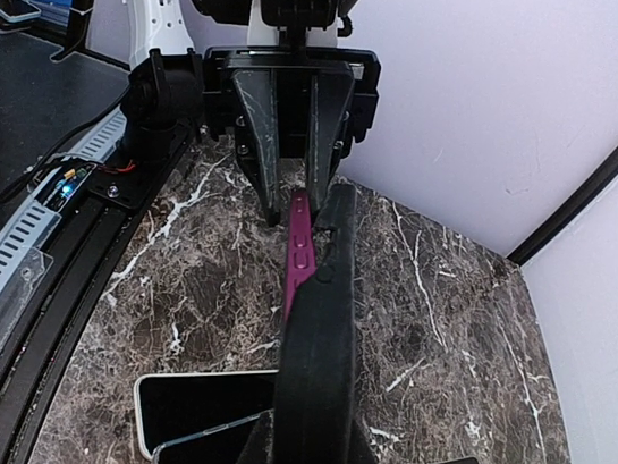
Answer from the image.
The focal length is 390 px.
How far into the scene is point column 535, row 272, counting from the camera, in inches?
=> Looks like 29.7 in.
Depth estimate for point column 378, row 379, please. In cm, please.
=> I'd estimate 41.6 cm.
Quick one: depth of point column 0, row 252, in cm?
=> 29.7 cm.
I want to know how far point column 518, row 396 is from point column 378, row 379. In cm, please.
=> Around 26.8 cm, point to point.
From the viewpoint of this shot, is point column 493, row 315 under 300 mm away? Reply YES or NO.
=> NO.
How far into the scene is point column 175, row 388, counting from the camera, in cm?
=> Around 29.7 cm.
